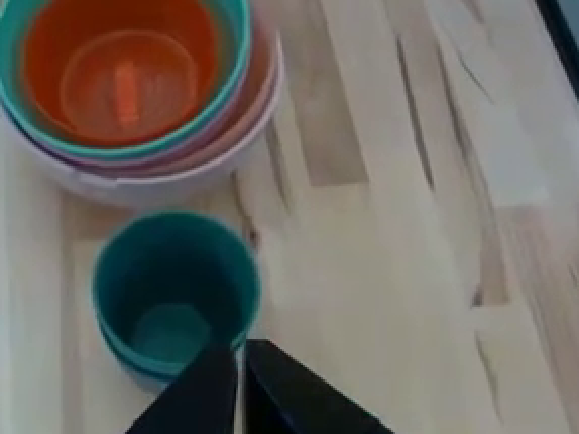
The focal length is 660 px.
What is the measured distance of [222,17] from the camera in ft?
1.30

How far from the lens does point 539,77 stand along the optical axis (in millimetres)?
579

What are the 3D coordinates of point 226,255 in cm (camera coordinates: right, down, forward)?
(-3.2, 1.9, 32.6)

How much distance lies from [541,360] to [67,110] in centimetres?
35.5

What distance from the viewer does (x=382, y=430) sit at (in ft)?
0.24

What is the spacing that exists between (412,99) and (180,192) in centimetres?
23.2

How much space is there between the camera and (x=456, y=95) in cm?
55.5

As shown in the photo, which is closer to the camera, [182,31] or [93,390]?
[93,390]

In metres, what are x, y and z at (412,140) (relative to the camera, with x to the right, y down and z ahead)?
(0.090, -0.057, 0.527)

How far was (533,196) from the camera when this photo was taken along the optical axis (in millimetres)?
524

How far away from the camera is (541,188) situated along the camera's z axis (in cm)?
53.0

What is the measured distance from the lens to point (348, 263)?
46.9 cm

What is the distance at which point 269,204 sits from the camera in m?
0.48

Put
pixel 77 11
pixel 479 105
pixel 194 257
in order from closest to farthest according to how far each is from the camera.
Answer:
1. pixel 194 257
2. pixel 77 11
3. pixel 479 105

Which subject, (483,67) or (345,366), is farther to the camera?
(483,67)

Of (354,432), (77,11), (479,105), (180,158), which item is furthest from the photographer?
(479,105)

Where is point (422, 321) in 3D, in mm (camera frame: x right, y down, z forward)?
(87, 72, 460)

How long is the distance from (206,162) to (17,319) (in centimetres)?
16.4

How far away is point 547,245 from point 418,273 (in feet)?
0.33

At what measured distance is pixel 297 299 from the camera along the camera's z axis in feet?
1.47

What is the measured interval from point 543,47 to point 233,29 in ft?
1.04

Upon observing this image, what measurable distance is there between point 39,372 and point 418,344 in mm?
250
